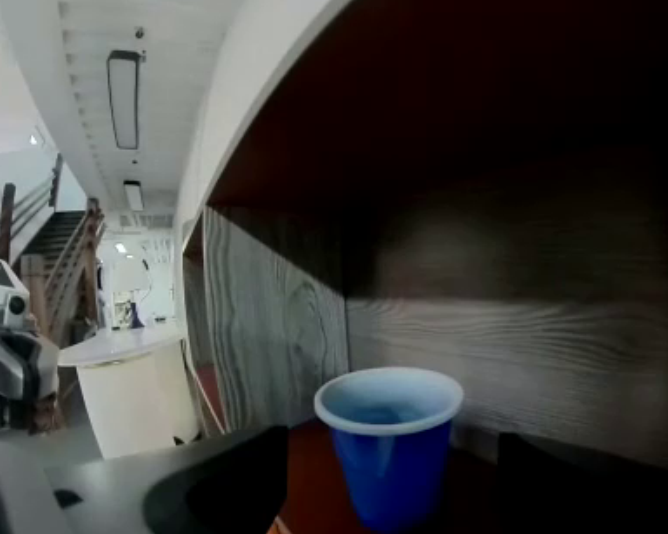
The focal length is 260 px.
Question: Depth reading at the surface at (348, 533) in mm? A rough figure will do.
Answer: 99 millimeters.

Question: distance from camera to the surface at (444, 91) in mm? A rough figure will do.
Answer: 87 millimeters.

Question: Which is nearer in depth, the surface at (460, 277) or the surface at (336, 517)?
Answer: The surface at (336, 517).

Question: Between the surface at (249, 418) and the surface at (460, 277), what's the distance in mm? A rough figure will do.
Answer: 212 millimeters.

Question: Which object has the greater depth, the surface at (594, 282) or the surface at (249, 418)?
Answer: The surface at (249, 418).

Question: Where along the depth axis is the surface at (315, 366), counting from the camera in mm? A rough figure will do.
Answer: 254 millimeters.

Question: Find the distance between the surface at (348, 533) and the surface at (444, 91). Use mm. A rough figure will do.
Answer: 212 millimeters.

